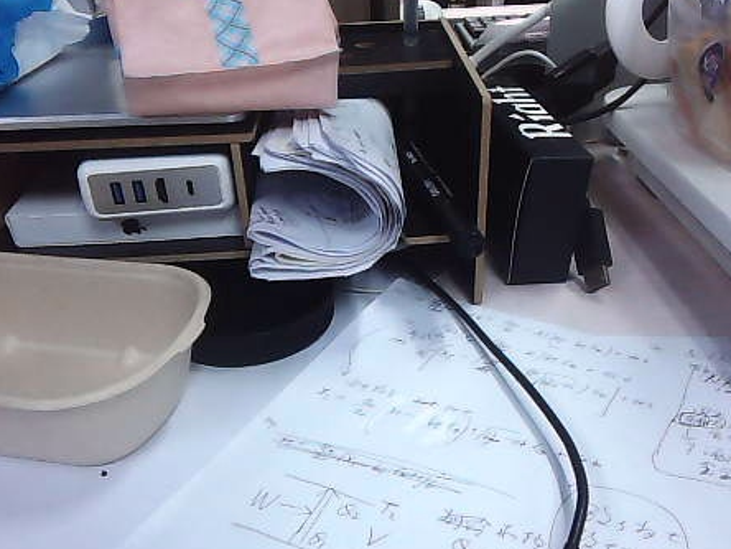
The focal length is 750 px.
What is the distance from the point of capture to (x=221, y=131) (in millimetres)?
381

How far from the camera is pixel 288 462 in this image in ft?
1.069

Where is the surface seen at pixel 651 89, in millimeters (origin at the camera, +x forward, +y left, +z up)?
(586, -222, 143)

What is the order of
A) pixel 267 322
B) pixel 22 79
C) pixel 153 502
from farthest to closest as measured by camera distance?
pixel 22 79 → pixel 267 322 → pixel 153 502

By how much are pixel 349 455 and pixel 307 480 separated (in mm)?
23

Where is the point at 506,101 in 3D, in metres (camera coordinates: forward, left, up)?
(0.503, -0.094, 0.115)

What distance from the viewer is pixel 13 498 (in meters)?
0.314

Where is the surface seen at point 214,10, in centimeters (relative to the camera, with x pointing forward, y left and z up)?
(36.7, 7.3, 12.7)

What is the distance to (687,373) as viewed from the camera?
0.374 meters

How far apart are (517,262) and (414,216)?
70mm

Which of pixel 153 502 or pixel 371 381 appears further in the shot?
pixel 371 381

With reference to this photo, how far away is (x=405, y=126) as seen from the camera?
19.68 inches

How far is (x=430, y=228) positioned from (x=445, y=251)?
7.0 cm

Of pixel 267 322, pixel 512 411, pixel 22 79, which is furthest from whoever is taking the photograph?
pixel 22 79

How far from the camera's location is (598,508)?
0.978 feet

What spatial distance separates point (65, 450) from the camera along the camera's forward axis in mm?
319

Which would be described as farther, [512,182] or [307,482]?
[512,182]

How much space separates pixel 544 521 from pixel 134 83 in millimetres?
261

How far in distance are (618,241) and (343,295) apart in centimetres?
19.4

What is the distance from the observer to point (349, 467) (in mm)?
322

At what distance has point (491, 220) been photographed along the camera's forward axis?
1.547 ft

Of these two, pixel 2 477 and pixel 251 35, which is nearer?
pixel 2 477
